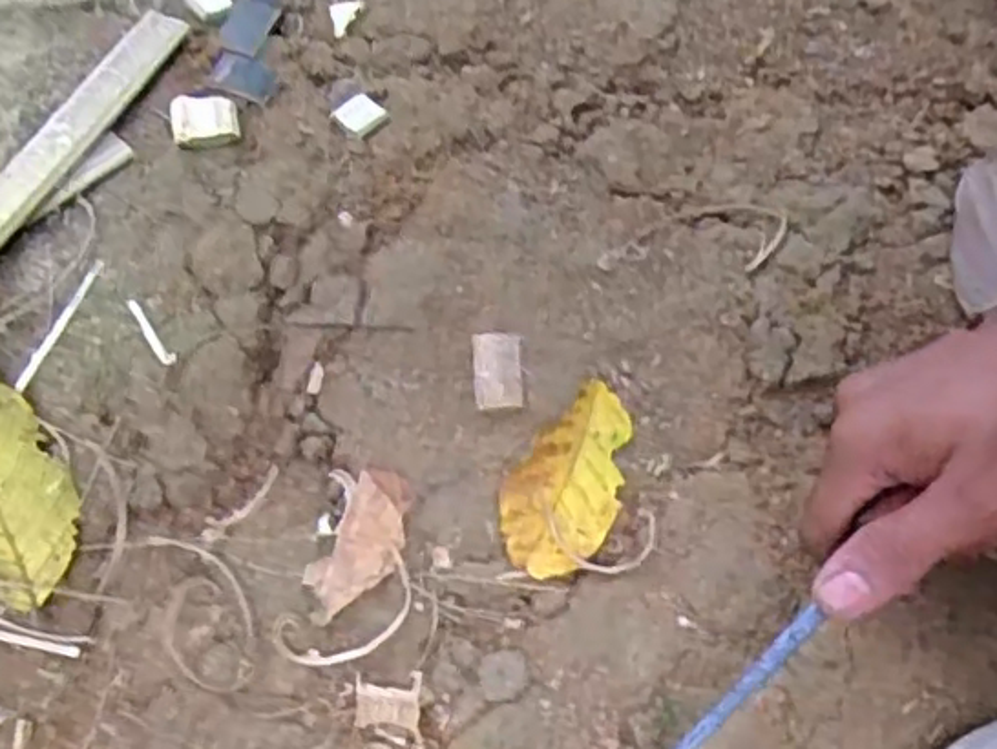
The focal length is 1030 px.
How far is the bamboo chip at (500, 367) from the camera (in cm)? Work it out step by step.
Opposite edges: (493, 332), (499, 410)
Actual span ≈ 3.4 cm
Span in the image = √((499 - 493)² + (410 - 332)²) = 78 px
Distance from the camera = focal length × actual span / span in the image = 1030 × 3.4 / 78 = 44.9 cm
